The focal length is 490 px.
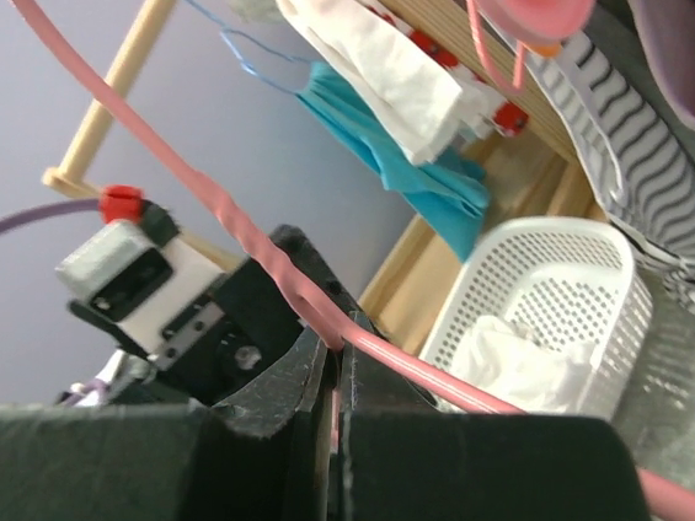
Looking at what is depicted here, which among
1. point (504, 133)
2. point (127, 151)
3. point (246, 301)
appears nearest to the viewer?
point (246, 301)

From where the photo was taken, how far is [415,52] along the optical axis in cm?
43.5

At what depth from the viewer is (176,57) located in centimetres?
74.7

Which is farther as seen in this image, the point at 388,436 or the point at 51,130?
the point at 51,130

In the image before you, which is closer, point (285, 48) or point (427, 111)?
point (427, 111)

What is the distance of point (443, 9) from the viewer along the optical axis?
1.571 feet

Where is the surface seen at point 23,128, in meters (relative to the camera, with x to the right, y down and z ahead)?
(-0.474, -0.194, 0.712)

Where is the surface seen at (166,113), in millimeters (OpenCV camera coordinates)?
(-281, -229, 756)

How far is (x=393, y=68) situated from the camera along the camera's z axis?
452 mm

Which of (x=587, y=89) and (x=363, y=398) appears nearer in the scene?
(x=363, y=398)

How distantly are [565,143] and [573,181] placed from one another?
5.7cm

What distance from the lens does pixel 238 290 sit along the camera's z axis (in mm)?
265

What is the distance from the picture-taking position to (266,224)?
2.777 ft

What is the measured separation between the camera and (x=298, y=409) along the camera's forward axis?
0.243ft

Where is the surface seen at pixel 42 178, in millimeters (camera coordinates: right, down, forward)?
(-460, -123, 733)

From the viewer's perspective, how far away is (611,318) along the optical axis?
42.7 cm

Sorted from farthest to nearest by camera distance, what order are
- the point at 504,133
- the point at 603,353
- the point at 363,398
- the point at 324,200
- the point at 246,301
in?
the point at 324,200 > the point at 504,133 > the point at 603,353 > the point at 246,301 > the point at 363,398

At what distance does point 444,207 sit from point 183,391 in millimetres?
434

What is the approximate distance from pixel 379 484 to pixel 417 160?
0.485 m

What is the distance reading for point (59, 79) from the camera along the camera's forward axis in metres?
0.712

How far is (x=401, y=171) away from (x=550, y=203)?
0.241m

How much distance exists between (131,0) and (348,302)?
2.254ft

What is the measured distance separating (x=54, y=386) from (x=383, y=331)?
22.30 inches
